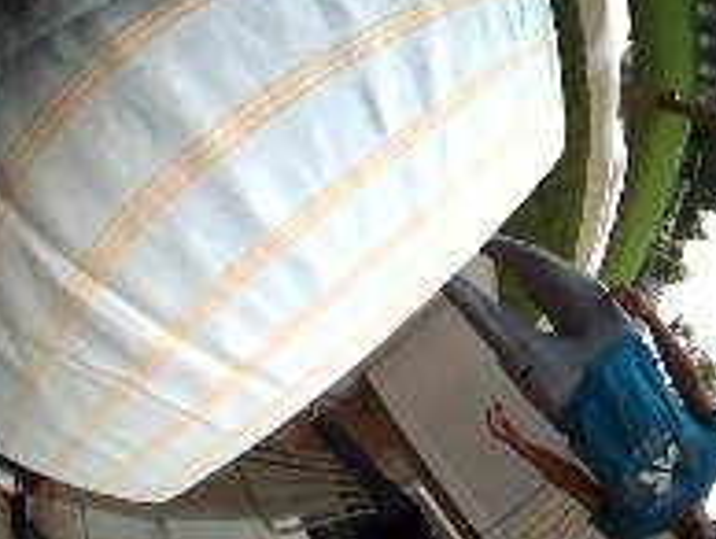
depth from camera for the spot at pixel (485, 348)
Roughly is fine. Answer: approximately 146 centimeters
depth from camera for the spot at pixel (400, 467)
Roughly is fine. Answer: approximately 288 centimeters
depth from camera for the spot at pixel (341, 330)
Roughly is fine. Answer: approximately 23 centimeters
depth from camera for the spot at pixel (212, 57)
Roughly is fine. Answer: approximately 9 centimeters
